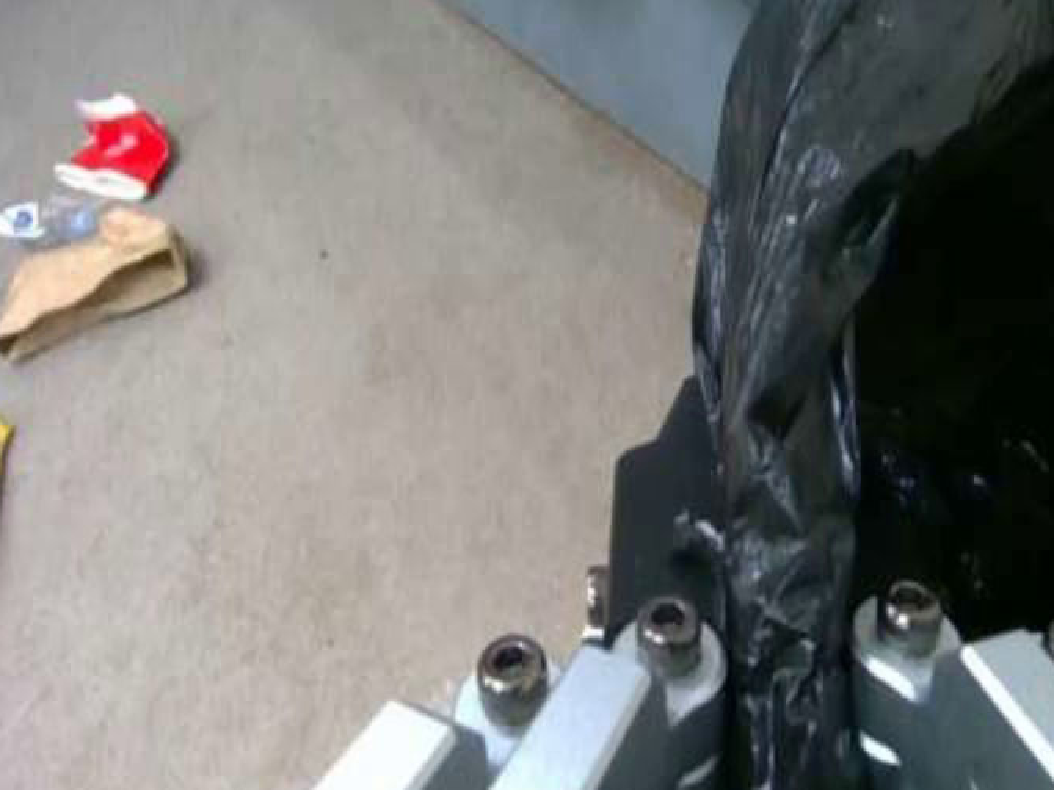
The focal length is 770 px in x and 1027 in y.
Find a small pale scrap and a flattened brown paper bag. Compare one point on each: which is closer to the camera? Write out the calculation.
Small pale scrap: pixel (36, 218), depth ≈ 84.9 cm
Flattened brown paper bag: pixel (88, 284), depth ≈ 73.0 cm
Comparison: 73.0 < 84.9
Closer to the camera: flattened brown paper bag
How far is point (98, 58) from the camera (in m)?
1.055
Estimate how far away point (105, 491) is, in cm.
65.1
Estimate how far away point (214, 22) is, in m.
1.040
